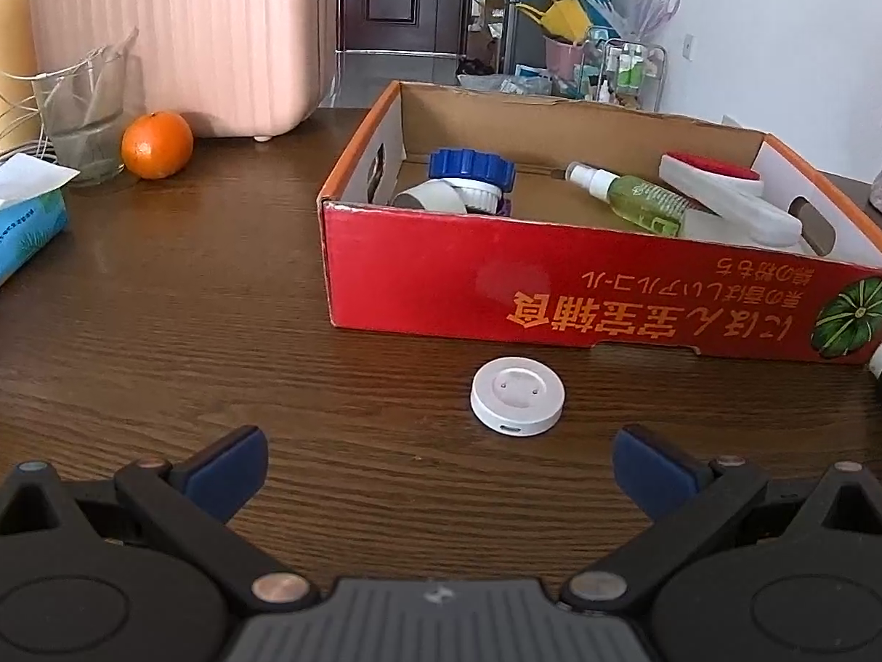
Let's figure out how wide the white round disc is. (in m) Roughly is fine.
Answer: 0.04 metres
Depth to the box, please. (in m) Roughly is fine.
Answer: 0.25 metres
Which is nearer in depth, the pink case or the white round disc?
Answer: The white round disc
